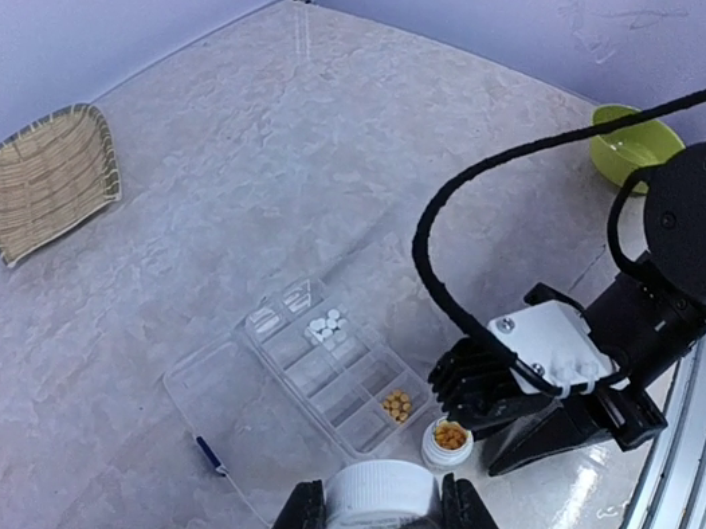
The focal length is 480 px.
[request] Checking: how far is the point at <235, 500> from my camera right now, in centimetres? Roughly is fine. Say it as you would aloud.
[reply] twenty-six centimetres
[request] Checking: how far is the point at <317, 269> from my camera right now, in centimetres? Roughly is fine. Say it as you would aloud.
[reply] thirty-seven centimetres
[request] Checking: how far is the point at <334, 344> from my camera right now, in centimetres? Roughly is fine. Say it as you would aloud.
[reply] thirty-three centimetres
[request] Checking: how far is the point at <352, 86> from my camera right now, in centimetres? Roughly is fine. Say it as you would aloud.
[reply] fifty-three centimetres
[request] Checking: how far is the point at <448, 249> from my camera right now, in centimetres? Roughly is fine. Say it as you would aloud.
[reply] thirty-eight centimetres
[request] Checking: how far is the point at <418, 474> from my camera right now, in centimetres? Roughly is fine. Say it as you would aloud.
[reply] nine centimetres
